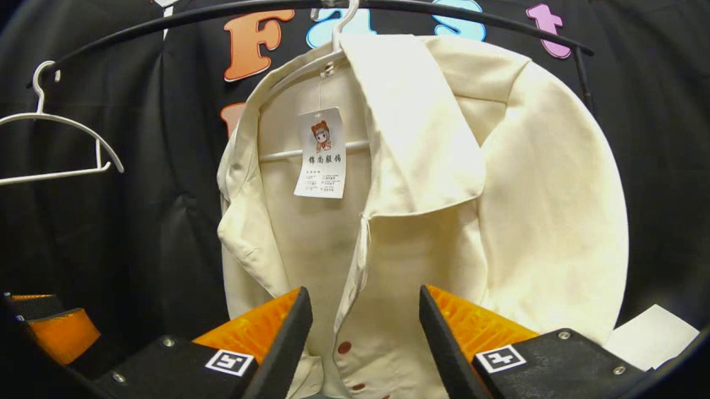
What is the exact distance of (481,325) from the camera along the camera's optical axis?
3.75 inches

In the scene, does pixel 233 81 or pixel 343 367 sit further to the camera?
pixel 233 81

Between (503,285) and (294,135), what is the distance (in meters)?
0.259

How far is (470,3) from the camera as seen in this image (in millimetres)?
656

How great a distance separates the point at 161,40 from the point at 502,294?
140.7 cm

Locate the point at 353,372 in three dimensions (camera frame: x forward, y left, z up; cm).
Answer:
(24.9, 0.3, -22.7)

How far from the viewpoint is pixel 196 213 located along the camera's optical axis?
94.4 cm

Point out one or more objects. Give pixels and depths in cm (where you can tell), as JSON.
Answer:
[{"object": "black rail", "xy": [173, 19], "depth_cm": 18.8}, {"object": "white hanger", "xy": [338, 24]}, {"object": "paper tag", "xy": [321, 153], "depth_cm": 26.0}, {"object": "cream shirt", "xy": [410, 197], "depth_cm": 15.9}]

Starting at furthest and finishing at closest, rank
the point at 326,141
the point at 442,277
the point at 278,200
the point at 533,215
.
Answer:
the point at 278,200, the point at 326,141, the point at 442,277, the point at 533,215

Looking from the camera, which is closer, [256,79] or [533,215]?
[533,215]

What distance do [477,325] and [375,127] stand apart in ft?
0.487

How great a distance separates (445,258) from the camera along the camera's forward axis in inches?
8.15

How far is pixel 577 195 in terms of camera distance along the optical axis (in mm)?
132

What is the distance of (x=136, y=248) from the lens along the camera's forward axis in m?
0.806

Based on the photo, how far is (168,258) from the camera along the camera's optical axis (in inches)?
34.26

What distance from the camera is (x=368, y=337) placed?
0.240m

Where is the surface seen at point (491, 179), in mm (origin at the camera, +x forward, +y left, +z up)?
(165, -91, 13)

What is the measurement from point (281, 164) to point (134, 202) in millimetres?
895
